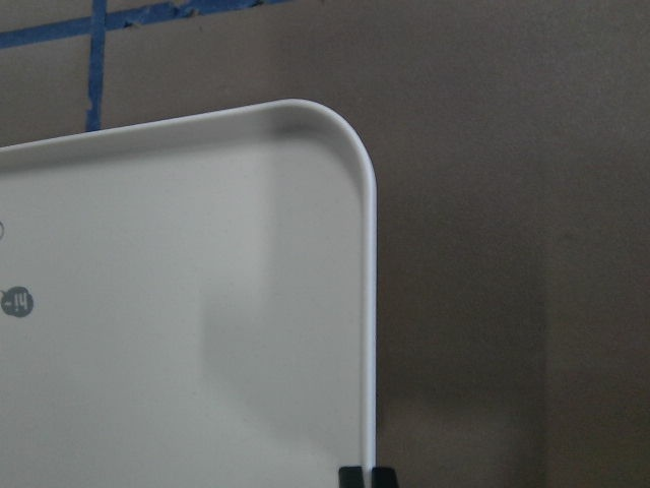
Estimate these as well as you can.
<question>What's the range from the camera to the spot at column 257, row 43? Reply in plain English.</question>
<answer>It's 22.4 cm away.</answer>
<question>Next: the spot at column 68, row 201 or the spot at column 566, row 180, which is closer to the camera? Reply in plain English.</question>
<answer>The spot at column 566, row 180 sits closer.</answer>
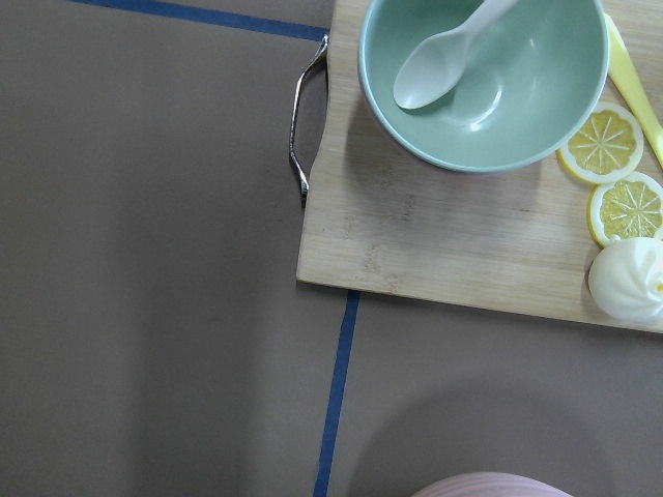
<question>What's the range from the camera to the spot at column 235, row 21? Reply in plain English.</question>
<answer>It's 34.5 cm away.</answer>
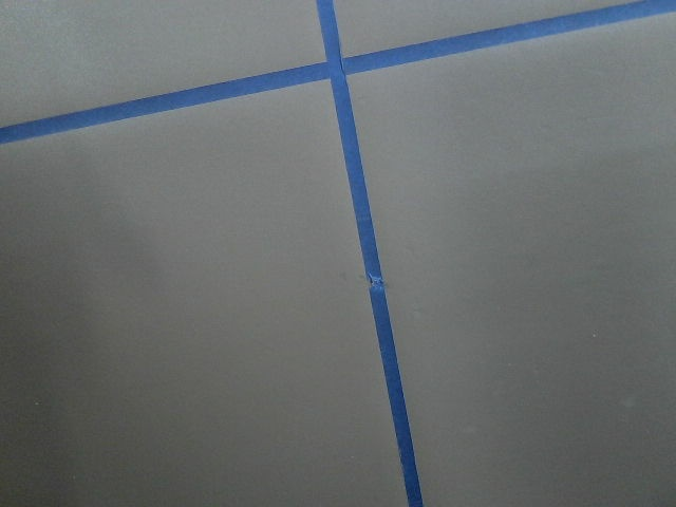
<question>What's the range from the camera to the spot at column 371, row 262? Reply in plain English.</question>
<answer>It's 31.5 cm away.</answer>
